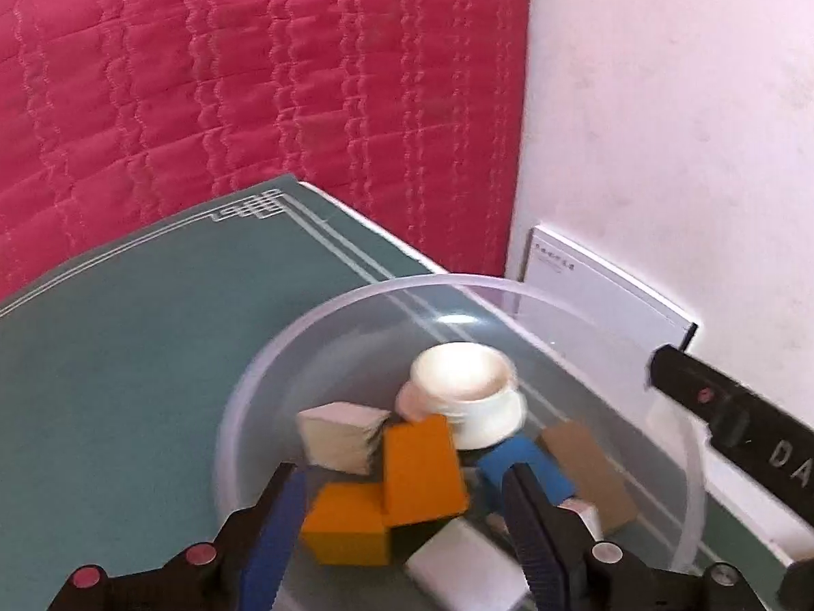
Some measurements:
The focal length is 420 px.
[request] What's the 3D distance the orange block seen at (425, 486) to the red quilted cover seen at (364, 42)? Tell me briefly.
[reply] Roughly 56.2 cm.
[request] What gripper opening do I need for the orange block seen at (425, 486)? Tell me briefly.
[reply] Maybe 3.0 cm.
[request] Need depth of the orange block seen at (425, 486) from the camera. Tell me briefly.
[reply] 15.6 cm or so.
